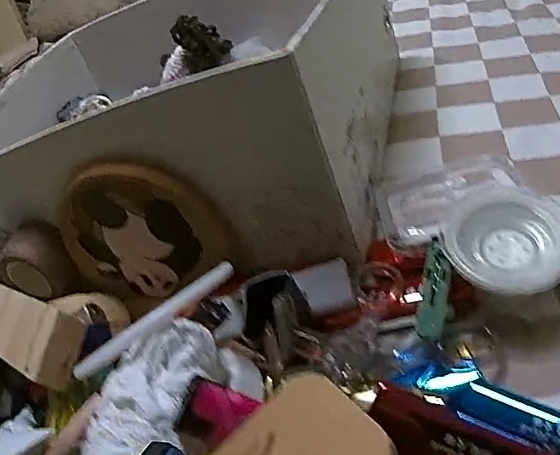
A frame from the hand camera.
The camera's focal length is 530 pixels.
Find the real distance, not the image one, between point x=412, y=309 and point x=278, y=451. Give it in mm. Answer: ~90 mm
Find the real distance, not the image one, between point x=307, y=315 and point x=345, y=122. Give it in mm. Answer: ~88 mm
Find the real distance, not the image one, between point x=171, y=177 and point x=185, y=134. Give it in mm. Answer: ~21 mm
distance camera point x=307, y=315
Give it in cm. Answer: ~21.3 cm
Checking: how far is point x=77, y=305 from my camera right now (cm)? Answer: ~24.0 cm
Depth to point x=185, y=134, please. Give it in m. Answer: ~0.210 m
